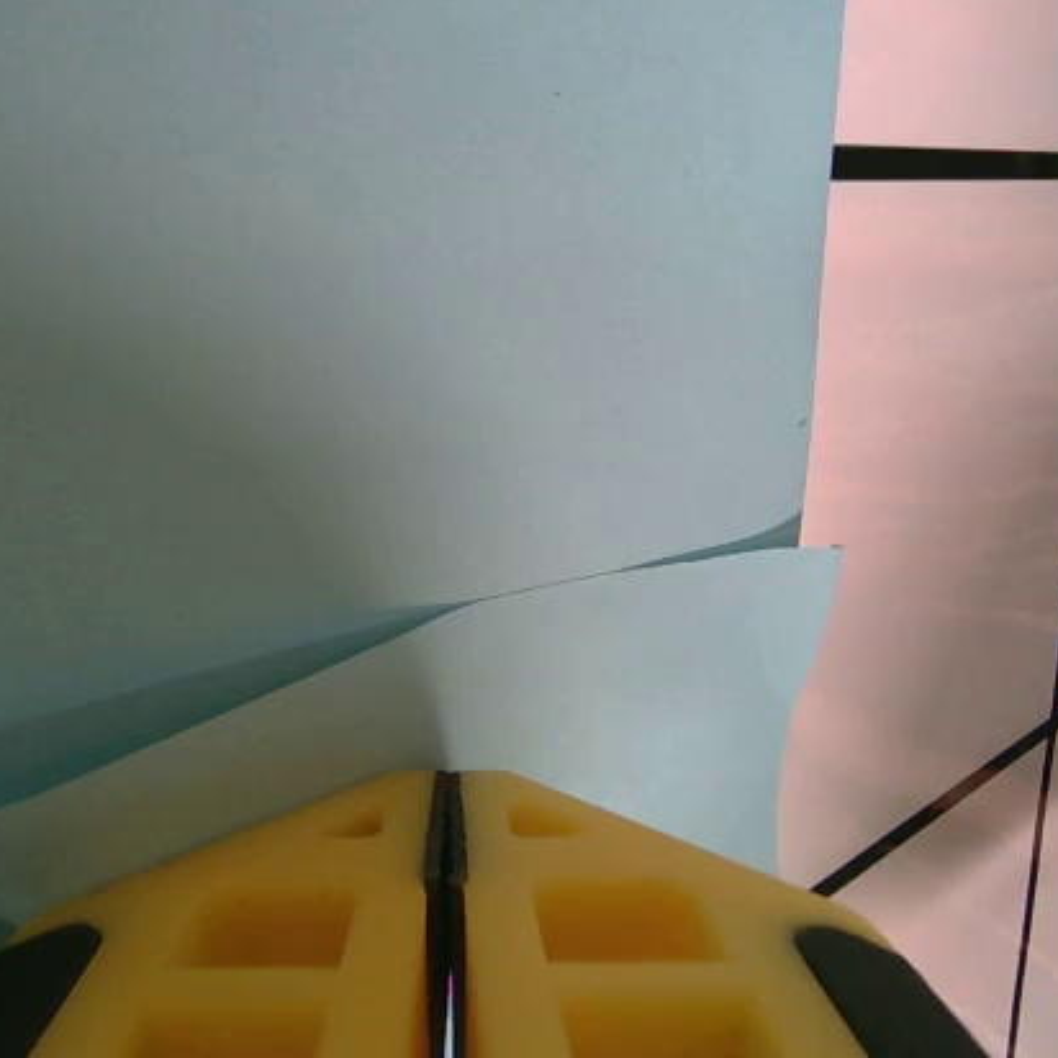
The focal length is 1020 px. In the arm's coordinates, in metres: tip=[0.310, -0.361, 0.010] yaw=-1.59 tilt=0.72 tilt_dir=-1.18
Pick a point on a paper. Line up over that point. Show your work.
Paper: at (258, 211)
Going straight down, the gripper lands at: (433, 808)
Error right in the picture ≈ -0.016 m
Error up in the picture ≈ 0.055 m
Picture right, in the arm's axes = (cos(yaw), sin(yaw)) = (cos(-1.59), sin(-1.59)) = (-0.019, -1.000)
Picture up, in the arm's axes = (-sin(yaw), cos(yaw)) = (1.000, -0.019)
Move = error right × picture right + error up × picture up = -0.016 × (-0.019, -1.000) + 0.055 × (1.000, -0.019) = (0.055, 0.015) m
Goal = tip + move = (0.310, -0.361) + (0.055, 0.015) = (0.365, -0.346) m
Length of the move = √(0.055² + 0.015²) = 0.057 m
Lined up to begin with (within 0.02 m)? 0.057 ≥ 0.02, so no
